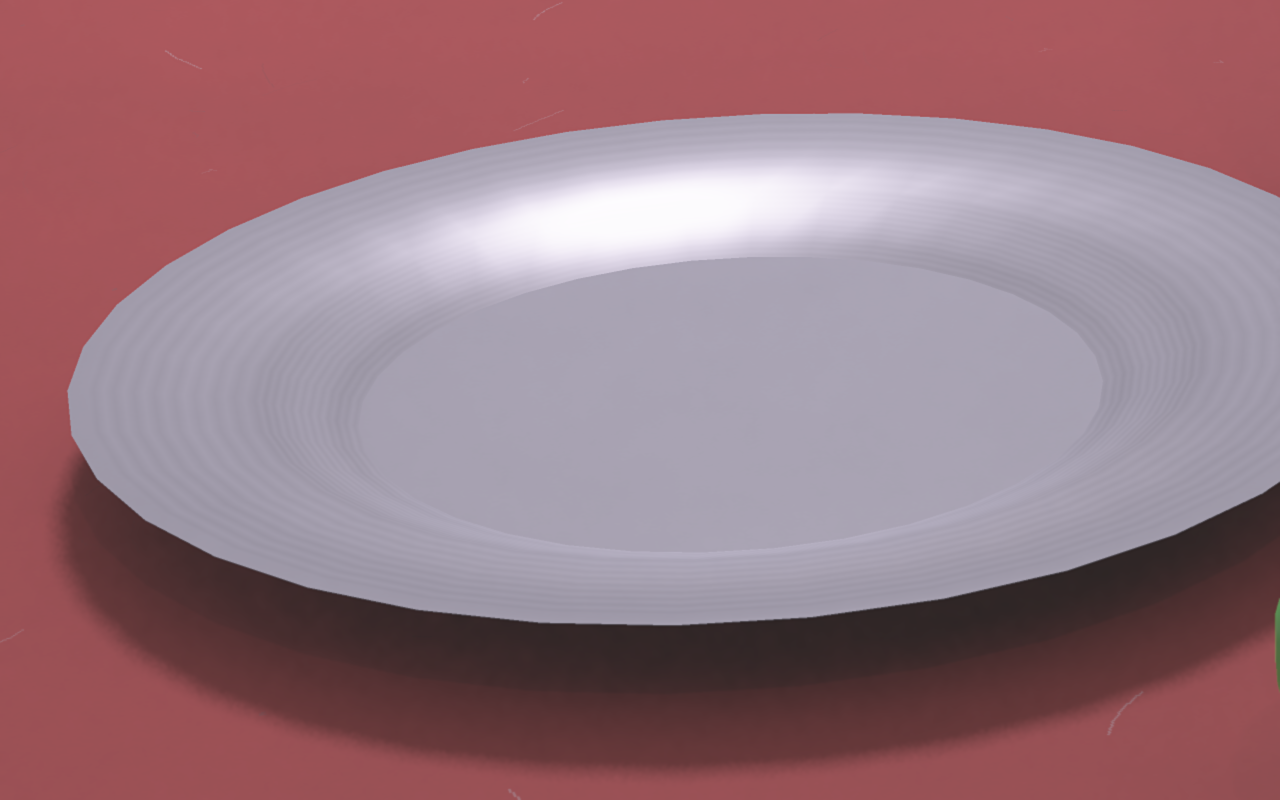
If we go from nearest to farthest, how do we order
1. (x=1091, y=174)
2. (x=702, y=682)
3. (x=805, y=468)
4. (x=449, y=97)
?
1. (x=702, y=682)
2. (x=805, y=468)
3. (x=1091, y=174)
4. (x=449, y=97)

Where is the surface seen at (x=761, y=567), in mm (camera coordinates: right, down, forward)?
(16, 22, 492)

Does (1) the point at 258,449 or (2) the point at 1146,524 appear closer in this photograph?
(2) the point at 1146,524

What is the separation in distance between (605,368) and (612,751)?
0.117m

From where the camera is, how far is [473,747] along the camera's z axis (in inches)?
18.68

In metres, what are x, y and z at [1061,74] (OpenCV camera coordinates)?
(0.081, -0.062, 0.707)

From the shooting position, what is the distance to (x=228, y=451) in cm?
53.9

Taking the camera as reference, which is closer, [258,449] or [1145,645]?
[1145,645]

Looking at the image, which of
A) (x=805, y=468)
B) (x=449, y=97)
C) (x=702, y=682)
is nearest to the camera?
(x=702, y=682)

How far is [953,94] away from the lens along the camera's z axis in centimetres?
70.1

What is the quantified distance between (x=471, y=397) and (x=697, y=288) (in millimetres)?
54

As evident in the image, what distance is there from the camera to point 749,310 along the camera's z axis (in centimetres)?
59.6

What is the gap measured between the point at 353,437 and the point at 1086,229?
12.8cm

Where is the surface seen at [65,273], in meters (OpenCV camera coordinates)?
(-0.100, -0.022, 0.644)

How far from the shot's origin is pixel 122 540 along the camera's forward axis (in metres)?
0.540

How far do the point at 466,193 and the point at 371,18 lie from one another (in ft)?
0.489

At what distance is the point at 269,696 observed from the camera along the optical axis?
49.1 cm

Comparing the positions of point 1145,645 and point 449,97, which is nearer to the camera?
point 1145,645

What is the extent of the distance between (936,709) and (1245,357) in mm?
99

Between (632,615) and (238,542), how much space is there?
2.43 inches

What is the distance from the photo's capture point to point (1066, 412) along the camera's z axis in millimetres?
550

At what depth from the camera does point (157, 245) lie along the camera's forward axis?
2.144ft

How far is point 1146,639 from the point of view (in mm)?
490
